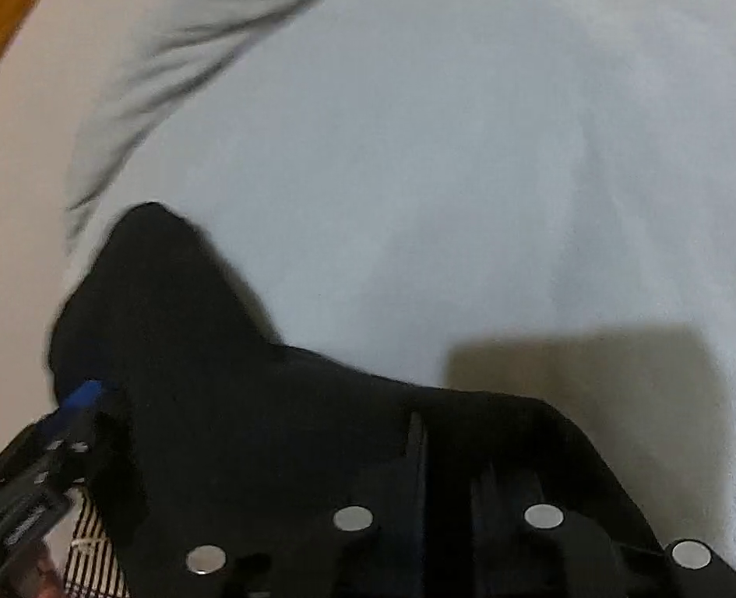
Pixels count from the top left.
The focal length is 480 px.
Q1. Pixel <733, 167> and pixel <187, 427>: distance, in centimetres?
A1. Estimated: 23.9 centimetres.

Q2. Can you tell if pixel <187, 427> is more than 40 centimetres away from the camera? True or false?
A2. false

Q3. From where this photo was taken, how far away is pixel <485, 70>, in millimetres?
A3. It's 226 millimetres away.

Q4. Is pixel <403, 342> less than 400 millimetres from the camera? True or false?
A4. true

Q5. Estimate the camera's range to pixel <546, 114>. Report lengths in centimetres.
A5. Depth: 19.3 centimetres.

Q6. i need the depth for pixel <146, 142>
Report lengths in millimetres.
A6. Somewhere near 487 millimetres.

